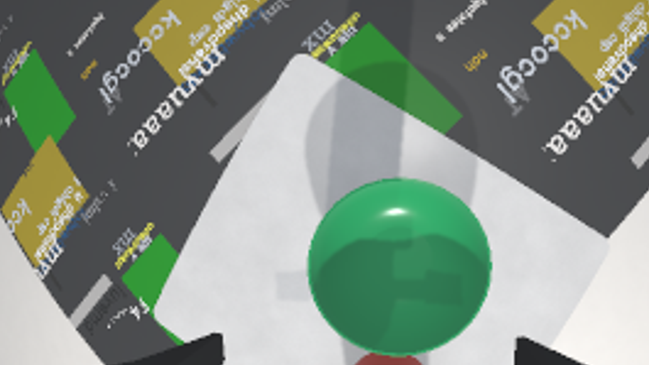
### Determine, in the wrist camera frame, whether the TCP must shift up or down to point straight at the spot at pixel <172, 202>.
Up.

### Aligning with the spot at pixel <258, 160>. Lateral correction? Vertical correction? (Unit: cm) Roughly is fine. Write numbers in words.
Left by fourteen centimetres / up by seven centimetres.

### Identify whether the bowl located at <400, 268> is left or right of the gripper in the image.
Right.

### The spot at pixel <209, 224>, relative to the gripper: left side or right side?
Left.

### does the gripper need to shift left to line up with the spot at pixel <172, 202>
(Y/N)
Y.

